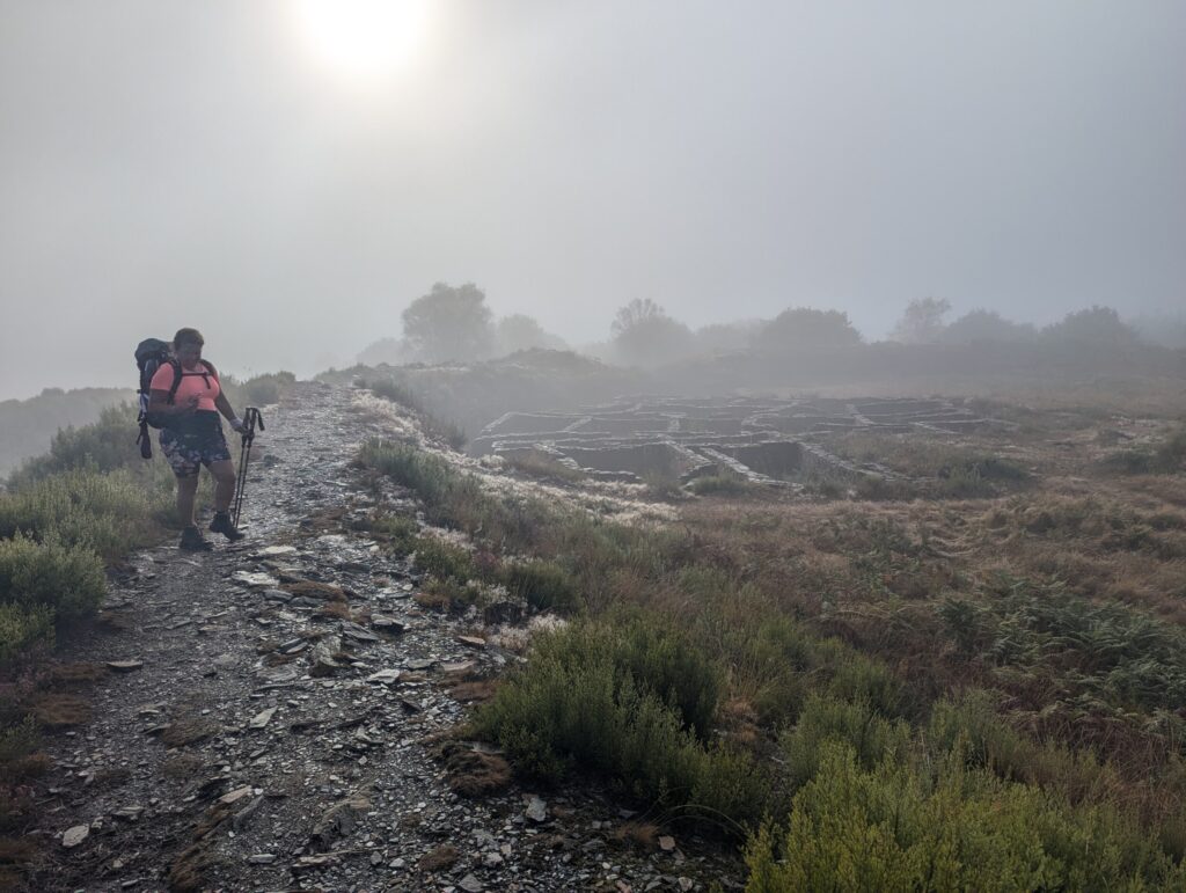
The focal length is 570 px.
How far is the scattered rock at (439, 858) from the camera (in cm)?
314.8
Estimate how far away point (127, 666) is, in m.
5.18
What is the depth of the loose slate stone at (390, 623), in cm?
624.6
